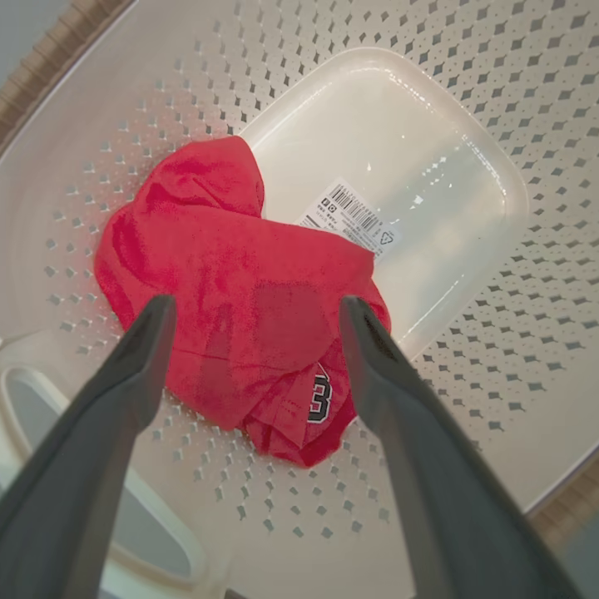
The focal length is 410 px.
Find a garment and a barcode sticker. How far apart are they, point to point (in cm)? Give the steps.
Garment: at (258, 275), depth ~ 23.7 cm
Barcode sticker: at (339, 213), depth ~ 29.3 cm
Offset across the image ~ 7.6 cm
Depth offset = 29.3 - 23.7 = 5.6 cm
Distance = sqrt(offset across the image**2 + depth offset**2) = sqrt(7.6**2 + 5.6**2) = 9.4 cm
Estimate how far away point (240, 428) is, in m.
0.242
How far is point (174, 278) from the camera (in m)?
0.226
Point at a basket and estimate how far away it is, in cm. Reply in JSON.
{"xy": [587, 279], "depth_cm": 21.4}
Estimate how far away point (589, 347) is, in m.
0.185
